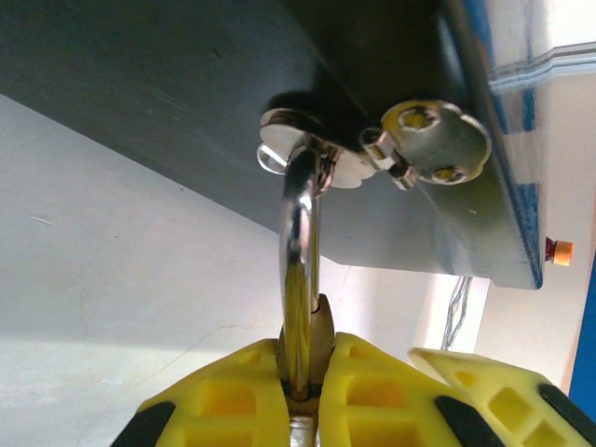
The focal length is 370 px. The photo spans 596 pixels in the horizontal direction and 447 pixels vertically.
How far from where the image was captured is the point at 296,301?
0.07 metres

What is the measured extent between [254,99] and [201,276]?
0.320 feet

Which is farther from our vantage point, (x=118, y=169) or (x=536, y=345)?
(x=536, y=345)

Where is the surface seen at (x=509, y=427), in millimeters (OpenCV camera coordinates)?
(64, 62, 110)

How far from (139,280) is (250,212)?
4.6 centimetres

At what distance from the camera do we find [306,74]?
56 mm

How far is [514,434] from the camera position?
0.355 ft

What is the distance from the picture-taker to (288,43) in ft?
0.17

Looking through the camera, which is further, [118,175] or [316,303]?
[118,175]

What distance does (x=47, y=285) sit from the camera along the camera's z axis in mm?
106

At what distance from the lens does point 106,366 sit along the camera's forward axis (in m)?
0.12

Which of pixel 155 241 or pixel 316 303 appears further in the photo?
pixel 155 241

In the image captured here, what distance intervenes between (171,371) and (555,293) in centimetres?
65.8

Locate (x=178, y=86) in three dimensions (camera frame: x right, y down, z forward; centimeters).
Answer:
(-2.3, -2.6, 6.9)

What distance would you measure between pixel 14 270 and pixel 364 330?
8.64 inches

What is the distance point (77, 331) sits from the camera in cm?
11.4

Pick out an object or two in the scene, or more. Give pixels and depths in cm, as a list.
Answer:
- padlock [300, 261]: 6.3 cm
- hasp [327, 158]: 6.9 cm

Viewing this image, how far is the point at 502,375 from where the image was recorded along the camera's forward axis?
0.385 feet
